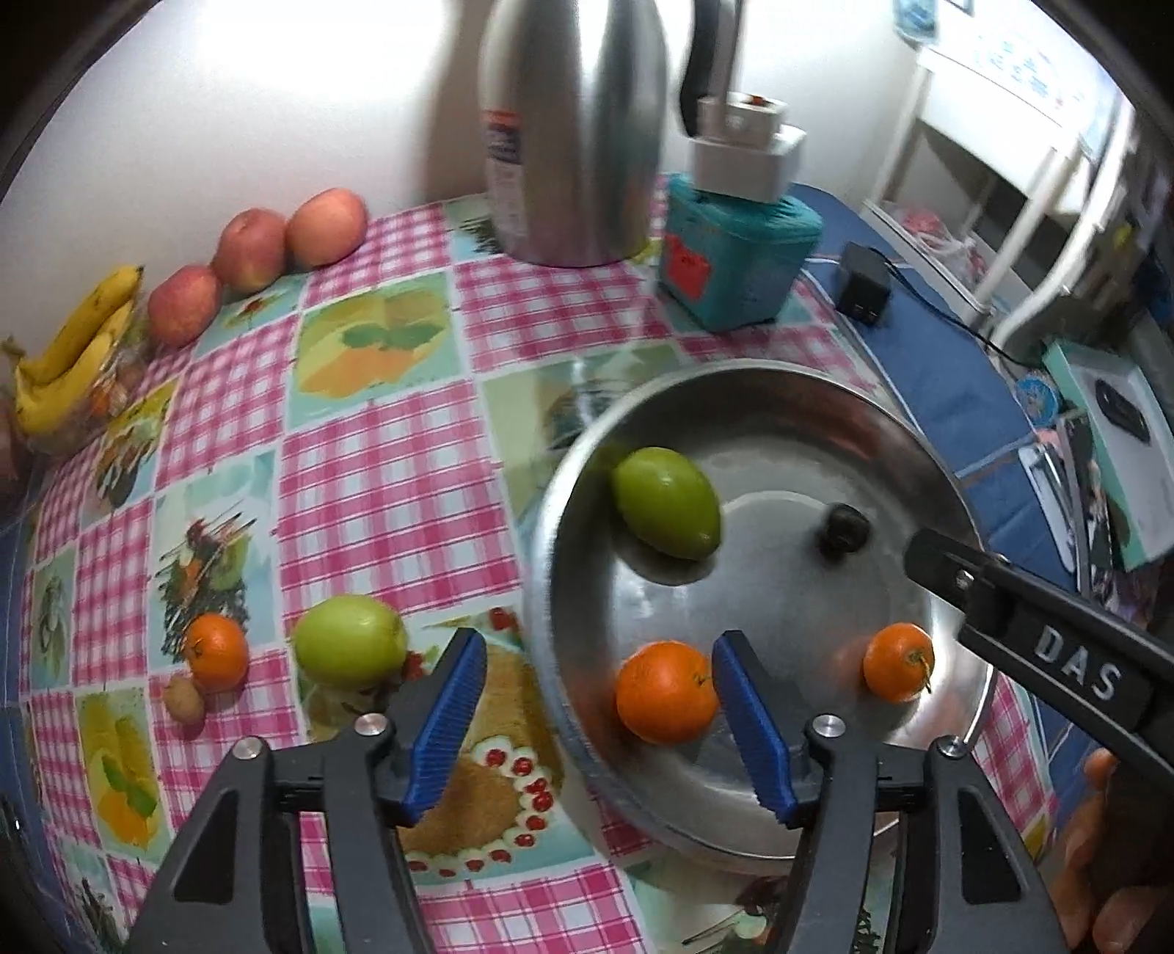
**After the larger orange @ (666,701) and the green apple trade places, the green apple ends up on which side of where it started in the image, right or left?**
right

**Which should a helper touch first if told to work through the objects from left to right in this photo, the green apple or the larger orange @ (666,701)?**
the green apple

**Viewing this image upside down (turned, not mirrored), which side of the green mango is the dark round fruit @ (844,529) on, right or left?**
left

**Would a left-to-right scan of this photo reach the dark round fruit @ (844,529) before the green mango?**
no

